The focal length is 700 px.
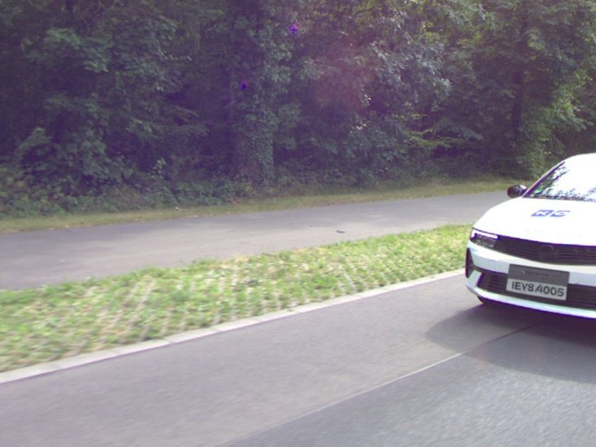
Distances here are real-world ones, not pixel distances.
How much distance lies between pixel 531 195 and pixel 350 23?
17038mm

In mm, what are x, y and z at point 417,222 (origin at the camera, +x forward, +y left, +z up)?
(12687, -2014, 52)

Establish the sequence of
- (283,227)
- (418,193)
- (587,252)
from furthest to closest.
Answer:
(418,193)
(283,227)
(587,252)

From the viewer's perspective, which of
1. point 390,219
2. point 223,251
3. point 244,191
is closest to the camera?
point 223,251

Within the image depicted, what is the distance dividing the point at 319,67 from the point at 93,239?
9.73 m

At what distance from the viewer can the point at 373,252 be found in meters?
9.40

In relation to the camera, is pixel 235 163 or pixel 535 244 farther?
pixel 235 163

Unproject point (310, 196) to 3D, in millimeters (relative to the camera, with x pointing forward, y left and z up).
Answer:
(15887, -231, 589)

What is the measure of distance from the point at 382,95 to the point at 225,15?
692 centimetres

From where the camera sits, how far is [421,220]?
1297 centimetres

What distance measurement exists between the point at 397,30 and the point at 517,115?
7041 millimetres

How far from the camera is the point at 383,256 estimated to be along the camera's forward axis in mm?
9206

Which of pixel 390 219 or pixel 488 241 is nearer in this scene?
pixel 488 241

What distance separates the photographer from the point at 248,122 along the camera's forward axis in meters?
16.9

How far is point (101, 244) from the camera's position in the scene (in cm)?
882

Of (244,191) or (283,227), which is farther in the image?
(244,191)

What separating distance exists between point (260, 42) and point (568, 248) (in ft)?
36.7

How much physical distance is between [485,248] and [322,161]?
14.4 metres

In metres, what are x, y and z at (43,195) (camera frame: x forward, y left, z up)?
(12.61, 4.73, 0.45)

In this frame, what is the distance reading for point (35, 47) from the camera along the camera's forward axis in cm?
1438

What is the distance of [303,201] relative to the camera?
49.3 feet

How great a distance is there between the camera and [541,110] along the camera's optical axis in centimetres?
2639

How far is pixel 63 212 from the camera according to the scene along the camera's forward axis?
12103mm
